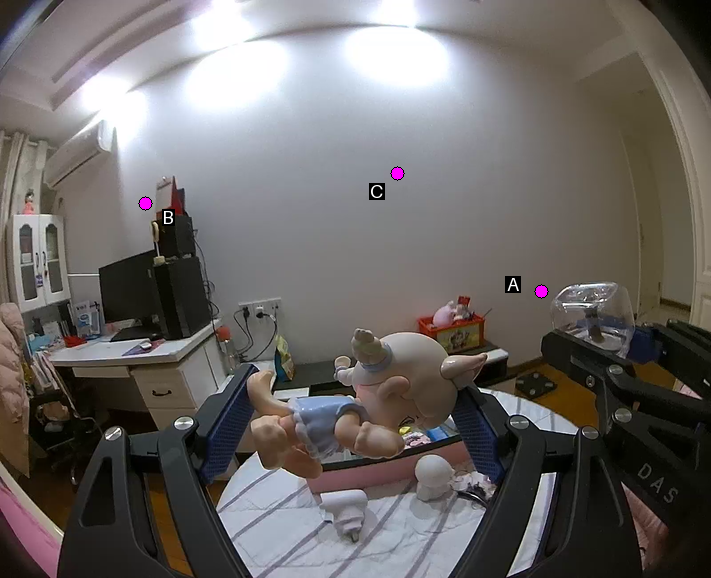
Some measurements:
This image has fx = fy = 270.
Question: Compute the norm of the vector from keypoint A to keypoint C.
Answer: 128 centimeters

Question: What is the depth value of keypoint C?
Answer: 139 centimeters

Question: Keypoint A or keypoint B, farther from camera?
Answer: keypoint A

